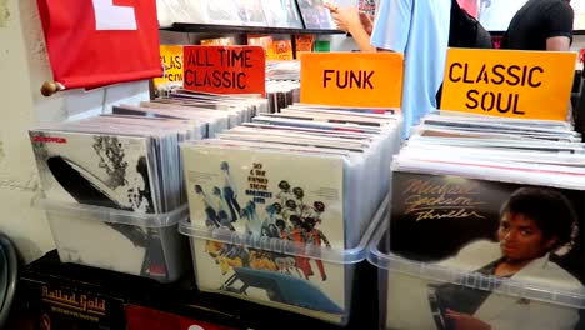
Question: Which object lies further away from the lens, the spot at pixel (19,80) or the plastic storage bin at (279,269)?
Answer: The spot at pixel (19,80).

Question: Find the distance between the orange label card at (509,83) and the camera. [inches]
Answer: About 60.7 in.

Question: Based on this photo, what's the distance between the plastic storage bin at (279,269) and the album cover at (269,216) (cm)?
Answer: About 10.5 cm.

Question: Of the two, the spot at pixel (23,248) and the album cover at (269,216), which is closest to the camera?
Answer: The album cover at (269,216).

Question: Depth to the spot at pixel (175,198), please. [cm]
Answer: About 140.7 cm.

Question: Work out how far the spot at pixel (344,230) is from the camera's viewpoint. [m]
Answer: About 1.231 m.

